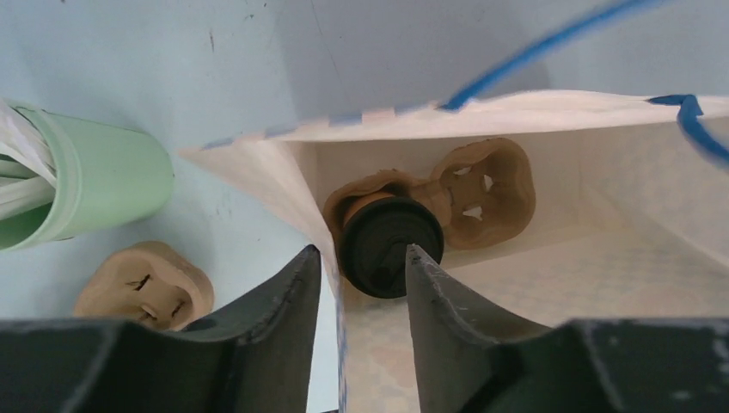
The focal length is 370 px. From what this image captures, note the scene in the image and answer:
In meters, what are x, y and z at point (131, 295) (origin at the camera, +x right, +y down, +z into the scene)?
(-0.242, 0.090, 0.377)

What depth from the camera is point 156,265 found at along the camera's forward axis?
1.118 ft

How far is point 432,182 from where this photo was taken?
367 mm

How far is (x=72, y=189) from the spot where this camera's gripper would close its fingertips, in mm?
236

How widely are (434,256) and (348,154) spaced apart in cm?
15.7

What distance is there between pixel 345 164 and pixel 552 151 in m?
0.232

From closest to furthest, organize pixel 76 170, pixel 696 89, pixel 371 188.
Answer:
pixel 76 170
pixel 371 188
pixel 696 89

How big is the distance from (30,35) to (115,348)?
51.6 centimetres

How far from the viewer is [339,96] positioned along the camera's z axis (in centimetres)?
39.9

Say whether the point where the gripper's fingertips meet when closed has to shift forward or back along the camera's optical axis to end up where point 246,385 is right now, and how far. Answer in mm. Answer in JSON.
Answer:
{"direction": "back", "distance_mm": 91}

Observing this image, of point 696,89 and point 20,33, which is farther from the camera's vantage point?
point 696,89

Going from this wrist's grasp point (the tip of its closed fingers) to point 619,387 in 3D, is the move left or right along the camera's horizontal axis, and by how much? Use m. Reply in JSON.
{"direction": "right", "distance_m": 0.022}

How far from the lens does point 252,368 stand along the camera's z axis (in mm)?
60

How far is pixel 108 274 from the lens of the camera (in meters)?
0.341

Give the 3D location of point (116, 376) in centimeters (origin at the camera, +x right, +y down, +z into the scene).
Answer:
(-2.3, 1.5, 3.3)

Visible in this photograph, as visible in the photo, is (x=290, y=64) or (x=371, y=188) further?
(x=290, y=64)

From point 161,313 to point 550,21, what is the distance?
521mm

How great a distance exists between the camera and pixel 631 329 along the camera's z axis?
0.033 metres

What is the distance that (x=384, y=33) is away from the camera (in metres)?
0.395

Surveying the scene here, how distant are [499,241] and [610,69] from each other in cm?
23.1

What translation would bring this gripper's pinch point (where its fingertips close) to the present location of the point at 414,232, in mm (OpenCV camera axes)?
(40, 2, 148)

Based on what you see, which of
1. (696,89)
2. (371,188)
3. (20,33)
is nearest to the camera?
(371,188)

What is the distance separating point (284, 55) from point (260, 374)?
38.6cm

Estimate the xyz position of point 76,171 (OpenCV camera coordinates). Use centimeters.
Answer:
(-20.7, -2.6, 26.1)

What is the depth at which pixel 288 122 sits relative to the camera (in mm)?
400

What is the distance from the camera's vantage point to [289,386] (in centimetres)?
8.8

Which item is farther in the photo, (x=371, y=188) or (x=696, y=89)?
(x=696, y=89)
